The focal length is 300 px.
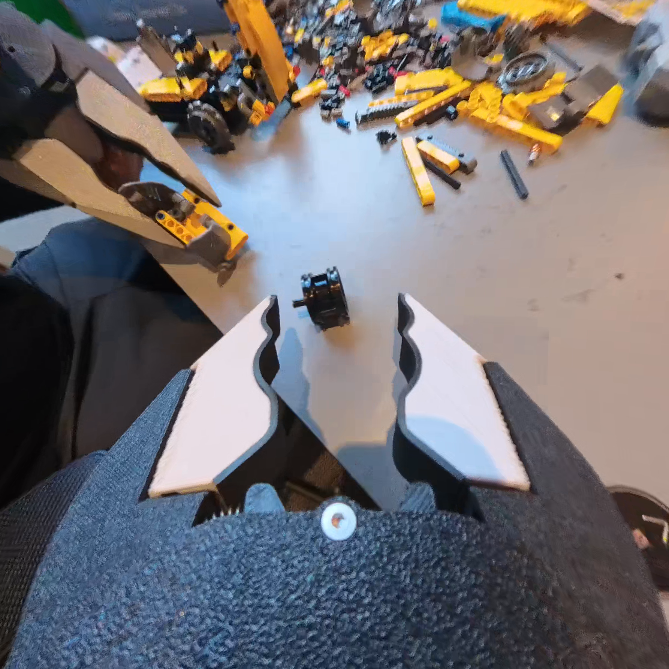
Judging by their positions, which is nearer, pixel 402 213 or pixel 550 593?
pixel 550 593

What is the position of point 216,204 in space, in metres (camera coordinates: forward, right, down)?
(0.216, -0.084, -0.094)

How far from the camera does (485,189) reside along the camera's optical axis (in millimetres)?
202

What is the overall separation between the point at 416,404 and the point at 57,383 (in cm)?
38.1

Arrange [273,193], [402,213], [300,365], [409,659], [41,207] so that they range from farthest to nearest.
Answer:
1. [41,207]
2. [273,193]
3. [402,213]
4. [300,365]
5. [409,659]

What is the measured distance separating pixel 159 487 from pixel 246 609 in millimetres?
31

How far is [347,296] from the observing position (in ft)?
0.62

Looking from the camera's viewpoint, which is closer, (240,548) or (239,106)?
(240,548)

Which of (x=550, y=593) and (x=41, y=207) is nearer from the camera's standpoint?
(x=550, y=593)

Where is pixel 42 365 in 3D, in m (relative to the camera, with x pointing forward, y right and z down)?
(0.309, -0.288, 0.029)

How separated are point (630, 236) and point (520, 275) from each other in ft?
0.21

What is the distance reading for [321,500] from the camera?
0.15 meters

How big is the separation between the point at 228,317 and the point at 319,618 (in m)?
0.18

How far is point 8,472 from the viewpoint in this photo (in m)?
0.27

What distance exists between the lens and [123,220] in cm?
20.0

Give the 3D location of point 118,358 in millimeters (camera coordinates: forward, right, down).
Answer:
(342, -237, 25)

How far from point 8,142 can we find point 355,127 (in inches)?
9.41

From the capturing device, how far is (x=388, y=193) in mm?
221

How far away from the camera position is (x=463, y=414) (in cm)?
7.6

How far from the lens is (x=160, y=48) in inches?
11.33

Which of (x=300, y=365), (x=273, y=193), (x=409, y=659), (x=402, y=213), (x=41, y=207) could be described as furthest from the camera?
(x=41, y=207)

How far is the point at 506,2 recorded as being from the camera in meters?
0.27

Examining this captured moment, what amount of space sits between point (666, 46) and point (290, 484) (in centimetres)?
34.6
